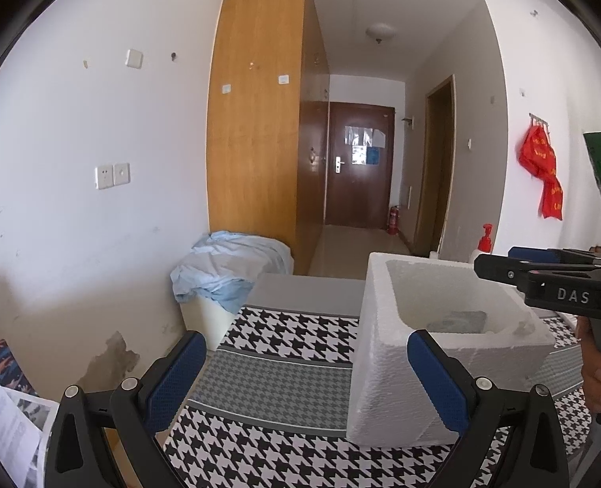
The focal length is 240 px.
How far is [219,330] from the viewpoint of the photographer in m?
1.168

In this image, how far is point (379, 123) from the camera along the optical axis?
3.354 metres

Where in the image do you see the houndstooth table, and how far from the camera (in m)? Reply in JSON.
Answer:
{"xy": [273, 385], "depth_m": 0.281}

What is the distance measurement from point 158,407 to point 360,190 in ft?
12.879

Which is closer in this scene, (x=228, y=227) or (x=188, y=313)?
(x=188, y=313)

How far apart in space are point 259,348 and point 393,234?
3.636 meters

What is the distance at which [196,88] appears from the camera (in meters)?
1.123

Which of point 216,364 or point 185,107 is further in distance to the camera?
point 185,107

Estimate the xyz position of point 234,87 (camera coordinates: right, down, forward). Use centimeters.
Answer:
(-40.5, -97.1, 123.3)

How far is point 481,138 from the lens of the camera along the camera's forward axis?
126.4 centimetres

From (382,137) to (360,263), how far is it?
2.192m

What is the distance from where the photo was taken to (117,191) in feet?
2.484

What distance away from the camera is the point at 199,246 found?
1.373 meters

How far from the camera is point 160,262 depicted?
1.068m

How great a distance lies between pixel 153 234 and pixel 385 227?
139.70 inches

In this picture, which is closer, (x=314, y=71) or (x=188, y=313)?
(x=188, y=313)

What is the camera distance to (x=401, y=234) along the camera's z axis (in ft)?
11.124

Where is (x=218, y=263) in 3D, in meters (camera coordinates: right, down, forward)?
(-0.426, 0.097, 1.213)
